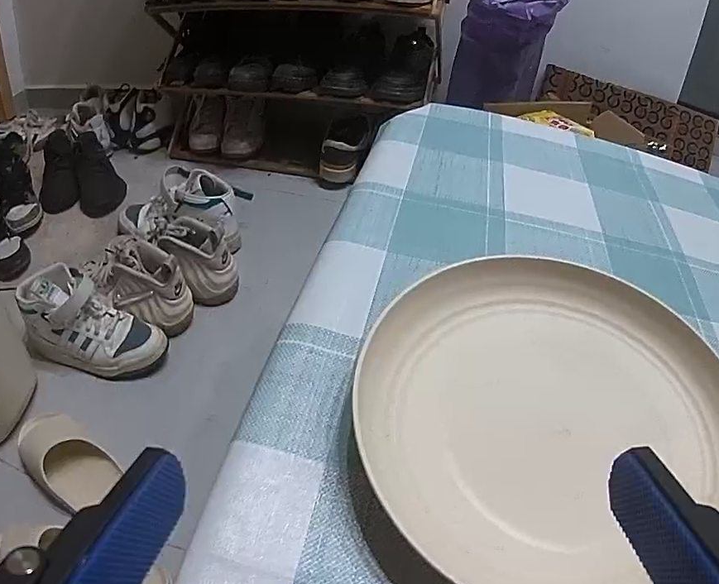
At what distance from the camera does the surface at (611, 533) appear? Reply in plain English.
0.176 m from the camera.
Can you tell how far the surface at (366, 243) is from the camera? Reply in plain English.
The camera is 0.309 m from the surface at (366, 243).
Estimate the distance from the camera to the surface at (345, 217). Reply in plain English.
That's 0.328 m.
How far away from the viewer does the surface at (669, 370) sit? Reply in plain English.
Its depth is about 0.235 m.
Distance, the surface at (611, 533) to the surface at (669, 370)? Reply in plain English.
Somewhere around 0.104 m.
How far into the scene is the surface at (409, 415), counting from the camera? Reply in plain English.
Looks like 0.209 m.
